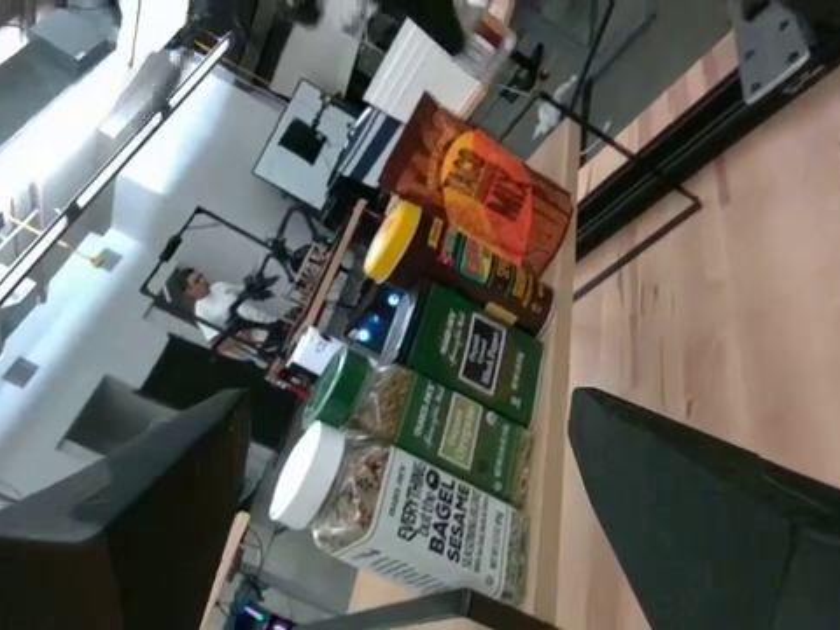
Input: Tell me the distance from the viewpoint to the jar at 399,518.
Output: 22.6 cm
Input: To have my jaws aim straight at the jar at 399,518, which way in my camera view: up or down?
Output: down
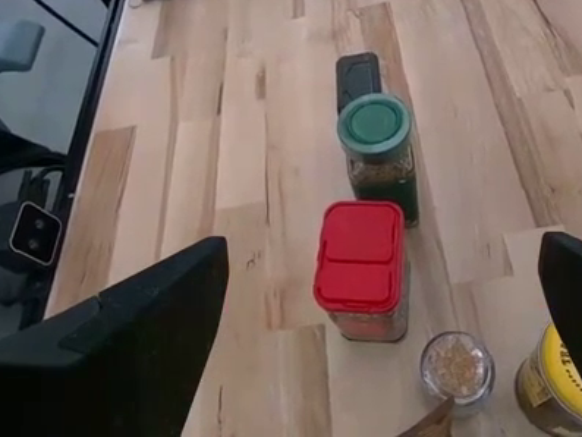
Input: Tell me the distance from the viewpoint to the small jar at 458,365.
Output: 25.0 cm
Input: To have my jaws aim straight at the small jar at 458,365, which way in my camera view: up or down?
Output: down
